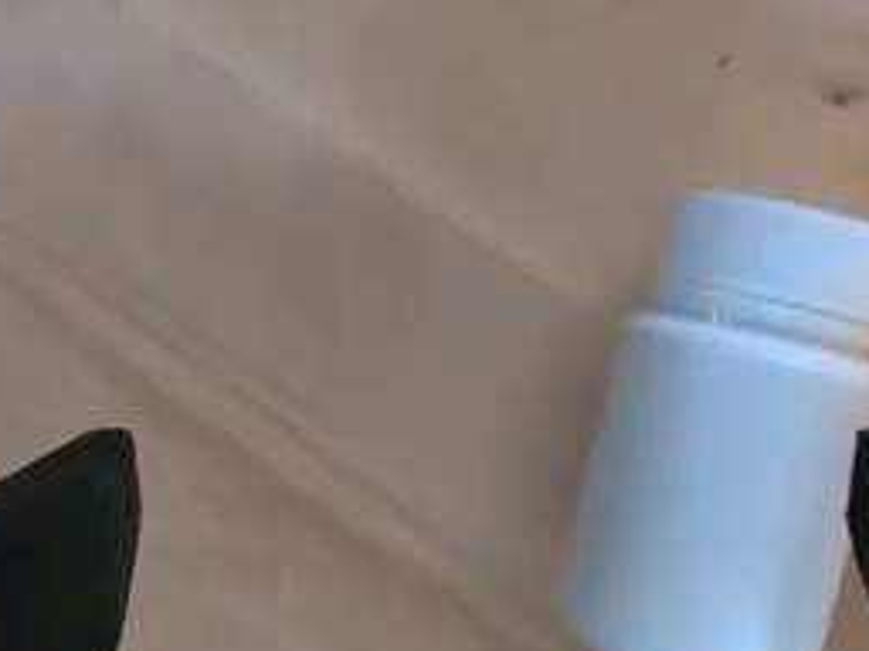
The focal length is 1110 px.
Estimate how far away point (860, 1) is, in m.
0.185
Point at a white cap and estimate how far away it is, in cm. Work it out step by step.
Position in the image: (762, 249)
Endpoints: (779, 299), (789, 204)
Size in pixels = sqrt((789 - 779)^2 + (299 - 204)^2) = 96 px
Actual size: about 1.3 cm
Distance = focal length * actual size / size in pixels = 1110 * 1.3 / 96 = 15.0 cm
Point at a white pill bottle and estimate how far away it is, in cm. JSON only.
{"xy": [745, 398], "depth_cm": 15.3}
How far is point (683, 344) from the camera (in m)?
0.159
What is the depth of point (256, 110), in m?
0.229
